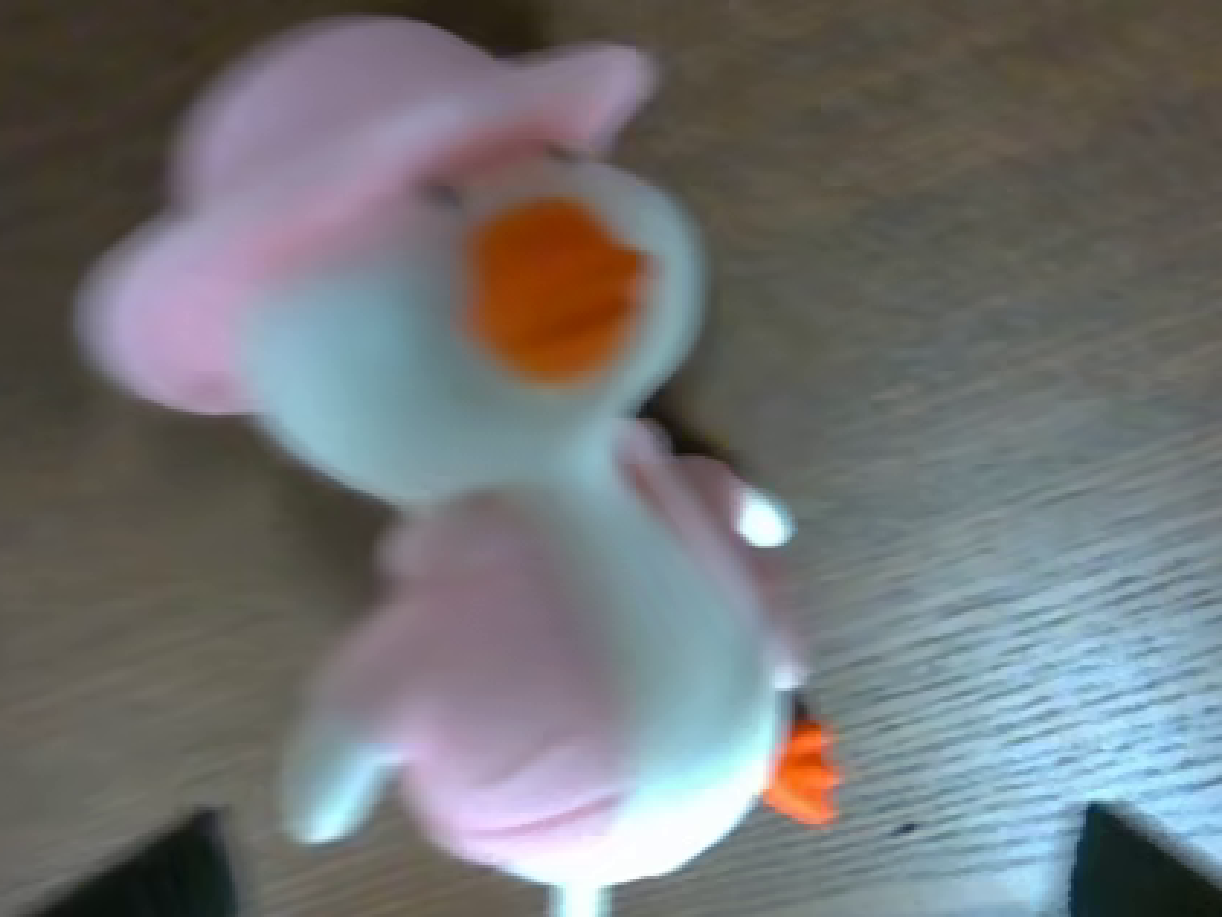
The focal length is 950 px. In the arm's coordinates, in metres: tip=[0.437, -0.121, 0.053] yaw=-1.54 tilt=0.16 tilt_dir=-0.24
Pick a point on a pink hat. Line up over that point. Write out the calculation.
Pink hat: at (361, 100)
Where the gripper would land: (622, 805)
Offset right in the image ≈ -0.025 m
Offset up in the image ≈ 0.074 m
Image right, in the arm's axes = (cos(yaw), sin(yaw)) = (cos(-1.54), sin(-1.54)) = (0.031, -1.000)
Image up, in the arm's axes = (-sin(yaw), cos(yaw)) = (1.000, 0.031)
Move = offset right × image right + offset up × image up = -0.025 × (0.031, -1.000) + 0.074 × (1.000, 0.031) = (0.073, 0.027) m
New position = tip + move = (0.437, -0.121) + (0.073, 0.027) = (0.510, -0.094) m
Length of the move = √(0.073² + 0.027²) = 0.078 m
Lined up before the move (within 0.02 m)? 0.078 ≥ 0.02, so no
